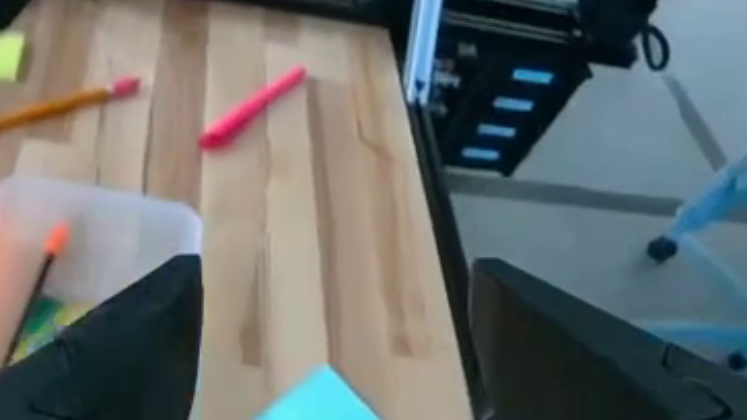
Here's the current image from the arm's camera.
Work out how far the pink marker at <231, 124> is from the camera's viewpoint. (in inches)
21.3 inches.
